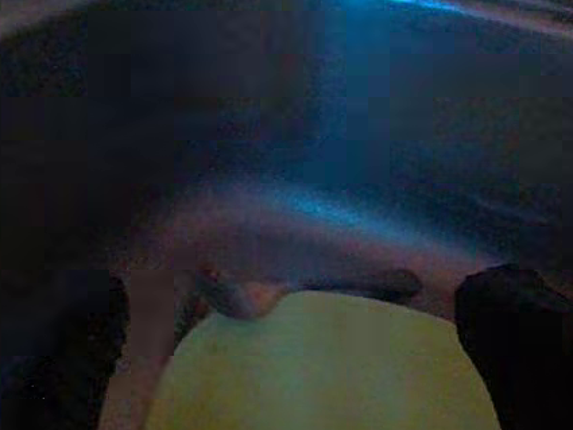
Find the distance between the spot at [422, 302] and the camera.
Around 32.5 centimetres.

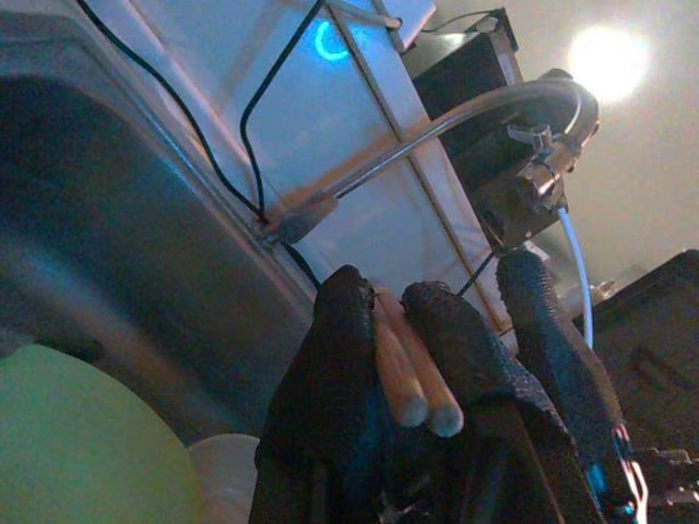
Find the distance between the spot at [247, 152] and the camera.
Around 48.3 centimetres.

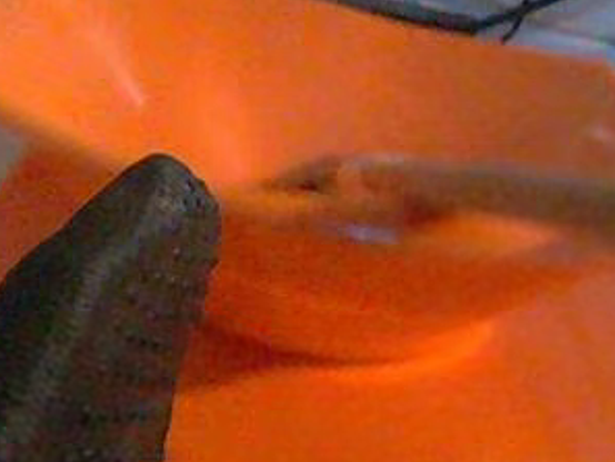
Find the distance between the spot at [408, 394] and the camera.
Around 19.2 centimetres.

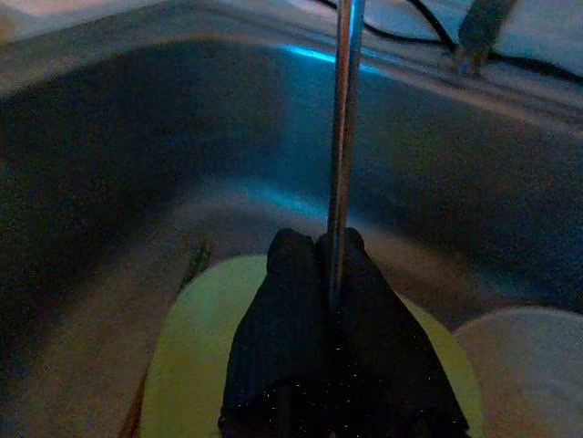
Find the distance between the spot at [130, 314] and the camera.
Around 27.4 centimetres.

